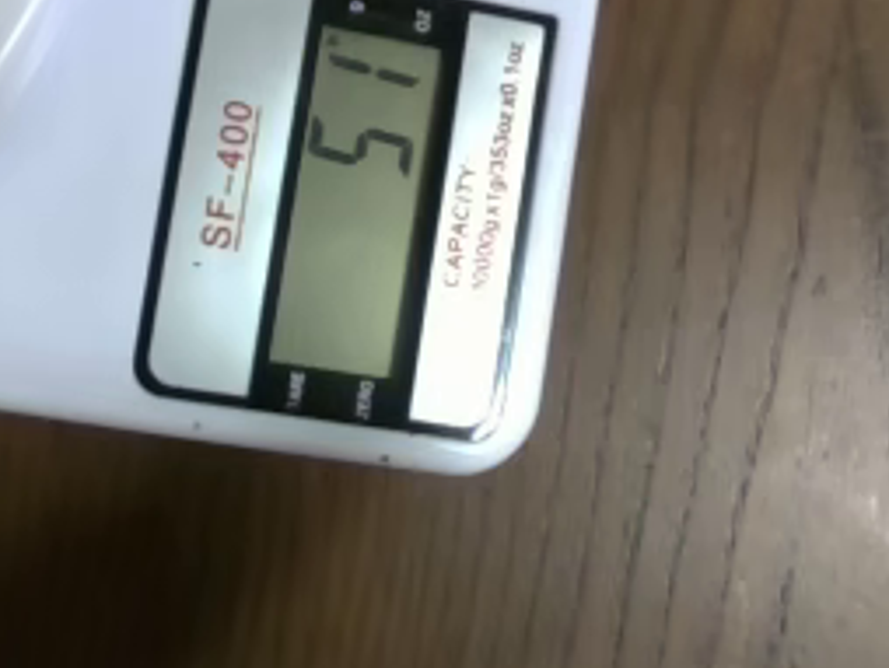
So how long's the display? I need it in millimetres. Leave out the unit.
51
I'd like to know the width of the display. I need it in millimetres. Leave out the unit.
19
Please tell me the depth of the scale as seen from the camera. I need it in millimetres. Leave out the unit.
167
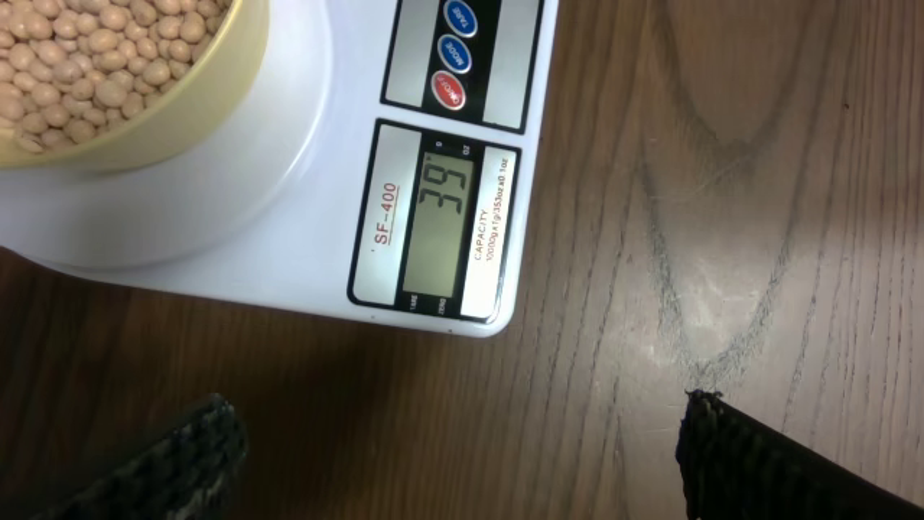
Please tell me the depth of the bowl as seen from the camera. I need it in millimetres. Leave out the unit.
118
